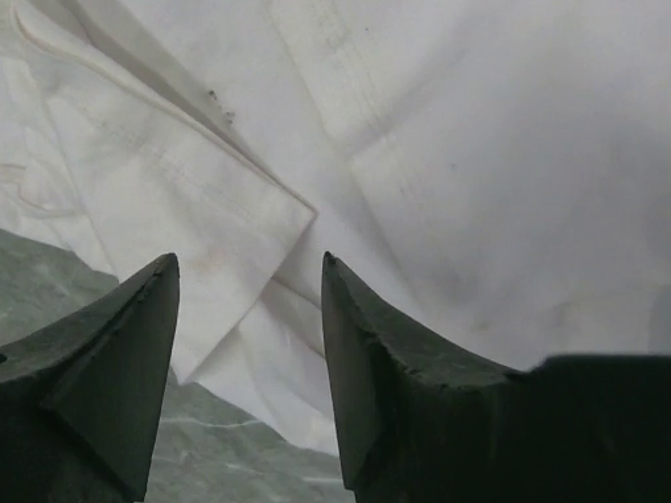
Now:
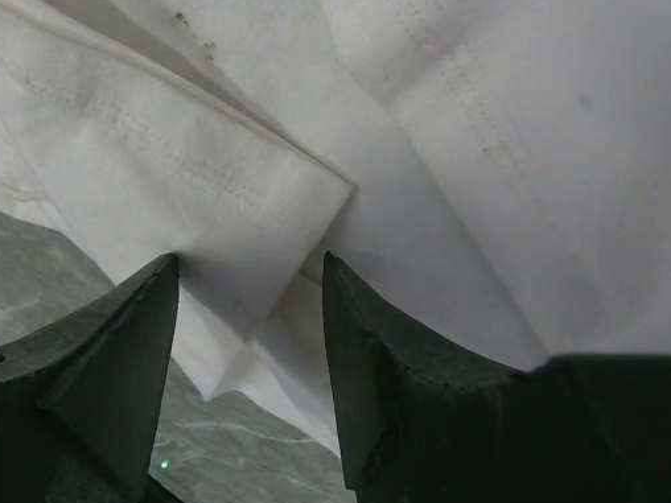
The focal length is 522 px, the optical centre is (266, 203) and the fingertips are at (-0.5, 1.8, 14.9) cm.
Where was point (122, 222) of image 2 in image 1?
[146, 232]
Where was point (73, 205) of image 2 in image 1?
[110, 218]
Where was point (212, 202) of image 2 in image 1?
[221, 219]
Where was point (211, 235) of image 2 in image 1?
[217, 243]
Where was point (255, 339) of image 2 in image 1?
[232, 333]
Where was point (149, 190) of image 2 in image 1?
[176, 209]
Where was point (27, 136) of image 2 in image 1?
[82, 164]
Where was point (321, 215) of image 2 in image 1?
[294, 232]
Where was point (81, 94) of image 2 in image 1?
[140, 137]
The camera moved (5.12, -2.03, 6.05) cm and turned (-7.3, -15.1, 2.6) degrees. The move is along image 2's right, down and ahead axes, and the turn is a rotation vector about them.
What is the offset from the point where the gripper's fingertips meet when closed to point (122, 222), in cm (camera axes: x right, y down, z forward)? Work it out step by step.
In image 1: (146, 232)
Lens distortion: small
Without the rotation = (146, 232) rotated by (7.3, 15.1, -2.6) degrees = (286, 167)
Parallax in x = 286 - 122 = 164 px
Pixels from centre = 286 - 266 = 20 px
Depth = (focal length · move right - pixels from centre · move ahead) / parallax = (522 · 5.12 - 20 · 6.05) / 164 = (2672.64 - 121) / 164 = 2551.64 / 164 = 15.6 cm
Right of the camera = (x - centre x) · depth / focal length = (122 - 266) · 15.6 / 522 = -4.3 cm
Down from the camera = (y - centre y) · depth / focal length = (222 - 203) · 15.6 / 522 = 0.6 cm
From the fingertips = (right, down, depth) - fingertips = (-4.3, 0.6, 15.6) - (-0.5, 1.8, 14.9) = (-3.8, -1.2, 0.7) cm
Is that point where the fingertips would close? maybe
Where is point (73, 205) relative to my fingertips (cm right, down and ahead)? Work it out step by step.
In image 1: (110, 218)
Lens distortion: small
Without the rotation = (110, 218) rotated by (7.3, 15.1, -2.6) degrees = (251, 155)
Parallax in x = 251 - 73 = 178 px
Pixels from centre = 251 - 266 = -15 px
Depth = (focal length · move right - pixels from centre · move ahead) / parallax = (522 · 5.12 - (-15) · 6.05) / 178 = (2672.64 - (-90.75)) / 178 = 2763.39 / 178 = 15.5 cm
Right of the camera = (x - centre x) · depth / focal length = (73 - 266) · 15.5 / 522 = -5.7 cm
Down from the camera = (y - centre y) · depth / focal length = (205 - 203) · 15.5 / 522 = 0.1 cm
From the fingertips = (right, down, depth) - fingertips = (-5.7, 0.1, 15.5) - (-0.5, 1.8, 14.9) = (-5.2, -1.7, 0.6) cm
Is that point where the fingertips would close? no
